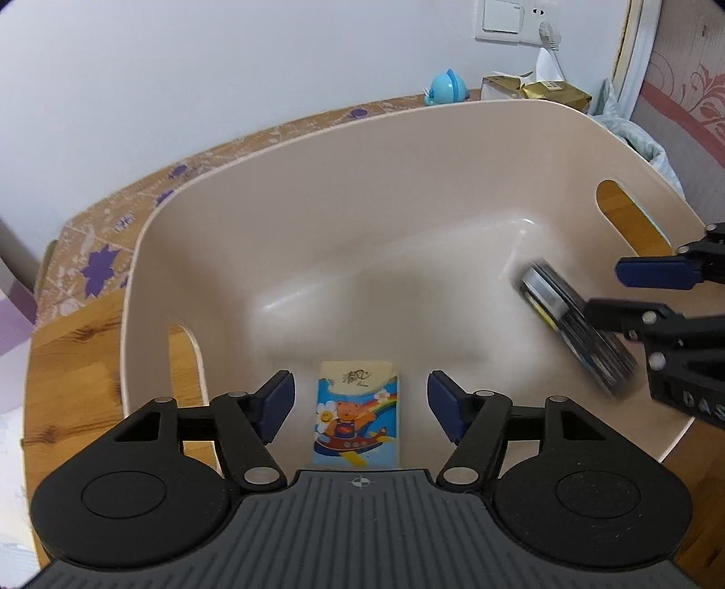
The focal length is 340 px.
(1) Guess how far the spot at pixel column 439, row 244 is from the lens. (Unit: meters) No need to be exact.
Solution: 0.27m
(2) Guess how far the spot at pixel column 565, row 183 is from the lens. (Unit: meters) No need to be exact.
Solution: 0.23m
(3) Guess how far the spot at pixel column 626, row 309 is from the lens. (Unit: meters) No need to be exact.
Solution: 0.13m
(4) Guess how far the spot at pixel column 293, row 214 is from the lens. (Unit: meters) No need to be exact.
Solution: 0.21m
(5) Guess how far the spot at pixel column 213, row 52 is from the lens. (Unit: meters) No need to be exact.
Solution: 0.29m
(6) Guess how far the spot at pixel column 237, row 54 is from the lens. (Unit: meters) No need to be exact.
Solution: 0.31m
